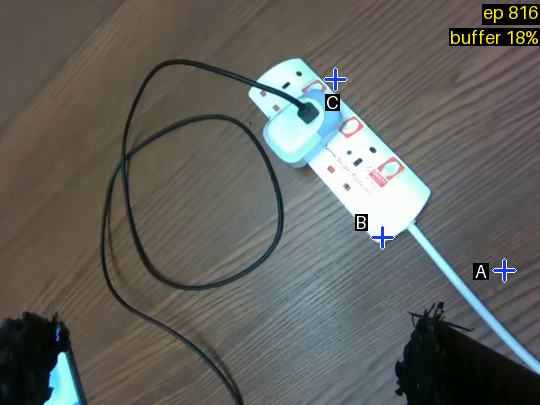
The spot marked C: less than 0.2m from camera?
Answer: Nope
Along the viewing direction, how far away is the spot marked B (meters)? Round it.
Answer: It's about 0.34m away.
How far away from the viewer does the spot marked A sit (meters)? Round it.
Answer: The camera is 0.33m from the spot marked A.
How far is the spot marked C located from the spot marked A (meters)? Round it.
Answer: They're about 0.24m apart.
